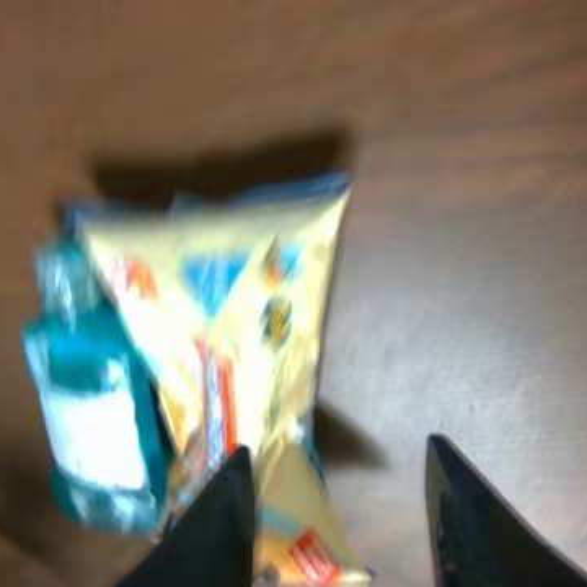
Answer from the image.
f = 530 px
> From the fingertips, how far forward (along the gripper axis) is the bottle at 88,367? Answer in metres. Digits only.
0.158
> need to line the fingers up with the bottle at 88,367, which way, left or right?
left
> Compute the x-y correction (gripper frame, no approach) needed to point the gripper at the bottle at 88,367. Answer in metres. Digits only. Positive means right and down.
-0.124, 0.077
